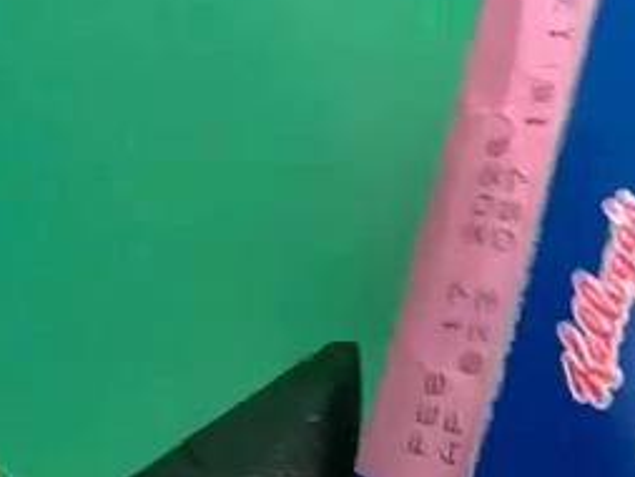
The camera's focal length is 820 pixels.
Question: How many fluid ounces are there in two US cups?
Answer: Two US cups hold 16 US fluid ounces.

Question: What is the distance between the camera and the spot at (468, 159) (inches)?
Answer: 3.2 inches from the camera.

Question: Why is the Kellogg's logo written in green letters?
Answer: The Kellogg's logo is actually in red letters with a white outline, on a blue background.

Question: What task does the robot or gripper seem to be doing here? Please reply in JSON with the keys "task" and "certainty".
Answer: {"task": "approaching or handling a Kellogg's package", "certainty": "low"}

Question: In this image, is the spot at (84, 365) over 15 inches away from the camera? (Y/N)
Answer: N.

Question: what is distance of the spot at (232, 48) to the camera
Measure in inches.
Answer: I'd say 9.0 inches.

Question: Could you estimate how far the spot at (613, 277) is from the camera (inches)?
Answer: Maybe 2.8 inches.

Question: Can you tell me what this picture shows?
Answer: It is a blurry close-up of a Kellogg's package with a large green area, a pink strip printed with dark characters and a blue area bearing the red logo, with a dark pointed shape at the bottom that may be part of the gripper.

